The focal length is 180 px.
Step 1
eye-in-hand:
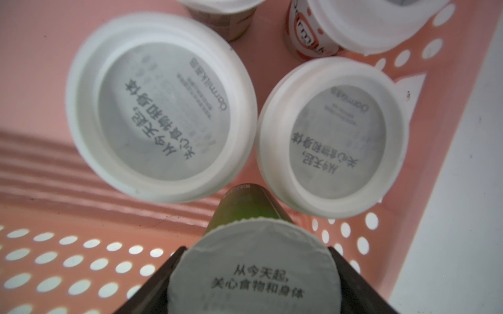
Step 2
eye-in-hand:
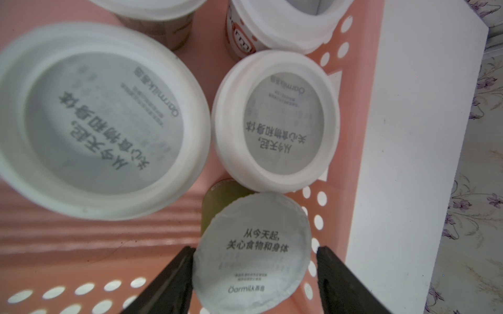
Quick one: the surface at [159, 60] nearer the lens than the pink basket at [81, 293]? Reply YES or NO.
YES

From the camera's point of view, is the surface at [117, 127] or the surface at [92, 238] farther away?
It would be the surface at [92, 238].

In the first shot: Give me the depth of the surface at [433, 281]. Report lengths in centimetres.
That's 21.4 centimetres.

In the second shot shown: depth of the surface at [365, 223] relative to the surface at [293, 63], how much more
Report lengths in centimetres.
Depth difference is 14.7 centimetres.

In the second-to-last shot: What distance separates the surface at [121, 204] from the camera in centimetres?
14.5 centimetres or so.

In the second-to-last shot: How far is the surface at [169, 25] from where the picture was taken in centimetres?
Approximately 6.3 centimetres.

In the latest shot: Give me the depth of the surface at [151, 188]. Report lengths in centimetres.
Estimated at 7.5 centimetres.

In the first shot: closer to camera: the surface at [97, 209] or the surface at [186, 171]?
The surface at [186, 171] is the nearer one.

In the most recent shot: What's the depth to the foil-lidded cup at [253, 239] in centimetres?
It's roughly 8.5 centimetres from the lens.

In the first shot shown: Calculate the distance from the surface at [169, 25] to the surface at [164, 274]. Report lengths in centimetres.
Best guess: 9.3 centimetres.

